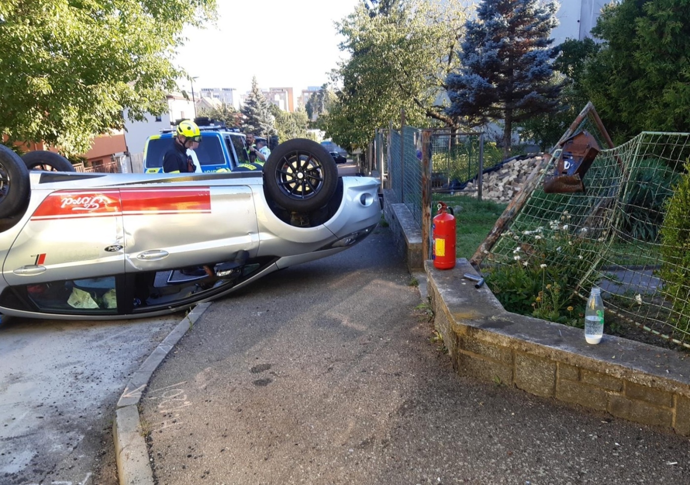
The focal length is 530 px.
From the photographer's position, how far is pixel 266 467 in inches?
121

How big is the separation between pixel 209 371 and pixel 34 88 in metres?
8.09

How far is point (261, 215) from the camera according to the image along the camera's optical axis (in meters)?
6.02

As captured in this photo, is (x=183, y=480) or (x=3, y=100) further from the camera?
(x=3, y=100)

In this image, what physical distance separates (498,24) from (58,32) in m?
14.4

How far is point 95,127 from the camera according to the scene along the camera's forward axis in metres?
12.0

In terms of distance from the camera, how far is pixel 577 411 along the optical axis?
10.8 ft

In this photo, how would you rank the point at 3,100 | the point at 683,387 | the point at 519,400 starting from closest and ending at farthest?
the point at 683,387 → the point at 519,400 → the point at 3,100

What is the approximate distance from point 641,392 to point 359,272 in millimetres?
4283

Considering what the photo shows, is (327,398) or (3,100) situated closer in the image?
(327,398)

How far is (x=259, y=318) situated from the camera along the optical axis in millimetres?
5547

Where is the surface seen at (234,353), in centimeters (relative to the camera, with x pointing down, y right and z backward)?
(99, -98, -469)

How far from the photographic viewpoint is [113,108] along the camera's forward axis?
1134cm

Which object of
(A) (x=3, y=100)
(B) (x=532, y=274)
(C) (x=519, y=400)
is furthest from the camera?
(A) (x=3, y=100)

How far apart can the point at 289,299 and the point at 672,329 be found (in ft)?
12.5

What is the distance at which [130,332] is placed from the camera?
18.9ft

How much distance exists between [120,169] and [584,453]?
108ft

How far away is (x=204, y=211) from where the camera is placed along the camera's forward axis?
5.87 meters

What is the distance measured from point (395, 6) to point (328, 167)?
20.4m

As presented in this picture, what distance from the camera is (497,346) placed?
3.62 m

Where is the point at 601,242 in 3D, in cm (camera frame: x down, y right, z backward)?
(0, 210, -433)

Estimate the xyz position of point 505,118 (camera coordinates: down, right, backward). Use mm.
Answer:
(-4627, 5995, -19641)

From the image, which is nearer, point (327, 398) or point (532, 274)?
point (327, 398)
